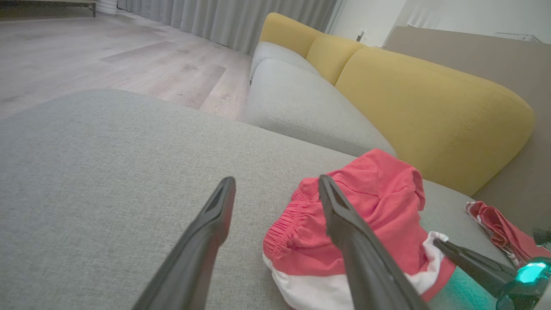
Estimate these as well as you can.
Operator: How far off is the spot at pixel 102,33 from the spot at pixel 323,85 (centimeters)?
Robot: 203.7
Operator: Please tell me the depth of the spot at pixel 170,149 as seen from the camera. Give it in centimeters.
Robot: 28.3
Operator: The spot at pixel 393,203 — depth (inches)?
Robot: 9.9
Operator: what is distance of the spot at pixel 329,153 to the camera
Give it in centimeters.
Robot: 45.5
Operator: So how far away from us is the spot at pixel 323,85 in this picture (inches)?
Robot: 50.2
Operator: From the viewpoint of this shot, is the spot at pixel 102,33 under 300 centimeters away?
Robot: yes
